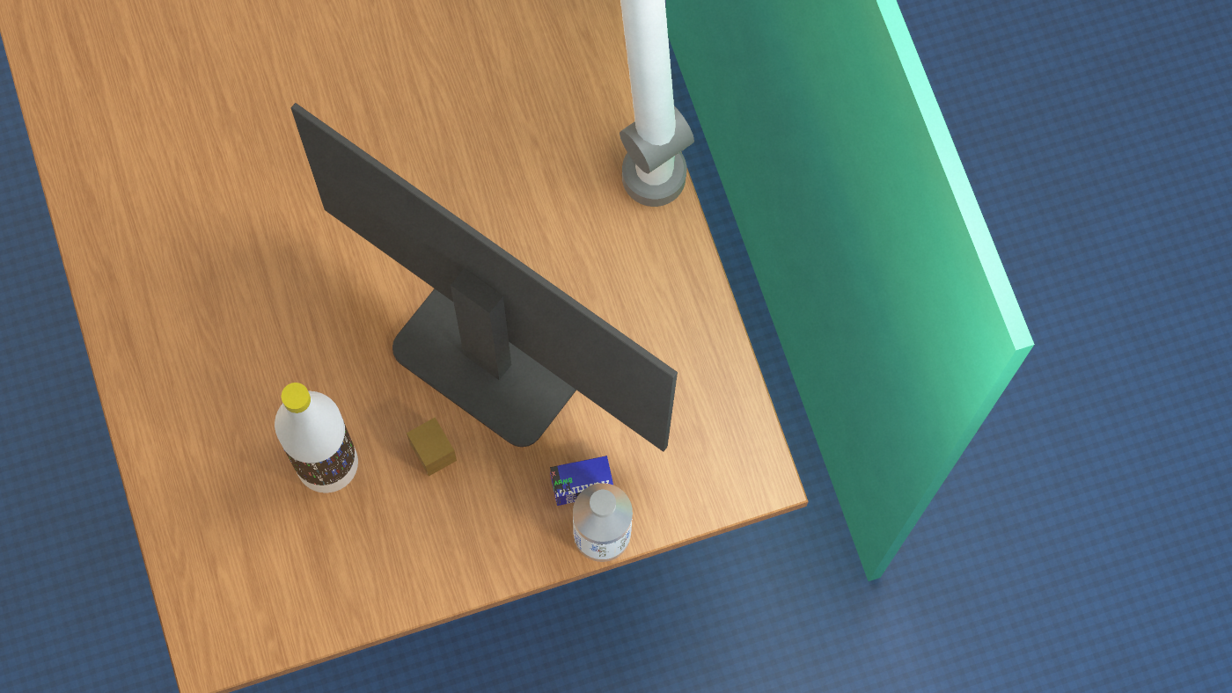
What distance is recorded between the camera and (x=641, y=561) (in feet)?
11.136

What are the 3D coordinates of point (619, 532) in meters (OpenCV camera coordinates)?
(0.005, 0.214, 2.528)

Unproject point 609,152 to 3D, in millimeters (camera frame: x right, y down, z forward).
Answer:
(-8, -247, 2796)

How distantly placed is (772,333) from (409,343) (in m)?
0.942

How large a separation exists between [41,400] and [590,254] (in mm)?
1140

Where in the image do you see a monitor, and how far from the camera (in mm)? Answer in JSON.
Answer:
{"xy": [498, 309], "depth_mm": 2463}

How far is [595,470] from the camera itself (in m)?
2.624

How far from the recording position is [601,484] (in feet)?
8.353

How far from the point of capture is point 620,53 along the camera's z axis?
283.7 centimetres

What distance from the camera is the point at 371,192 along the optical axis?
2.441 metres

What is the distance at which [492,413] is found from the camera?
8.804 feet

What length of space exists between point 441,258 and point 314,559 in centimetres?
41.9

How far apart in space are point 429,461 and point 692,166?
1.112m

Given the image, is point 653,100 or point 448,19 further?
point 448,19

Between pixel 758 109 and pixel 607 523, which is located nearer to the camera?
pixel 607 523

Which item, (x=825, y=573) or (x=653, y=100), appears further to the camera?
(x=825, y=573)

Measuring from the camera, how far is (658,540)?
265.0 centimetres

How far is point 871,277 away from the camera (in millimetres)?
2737
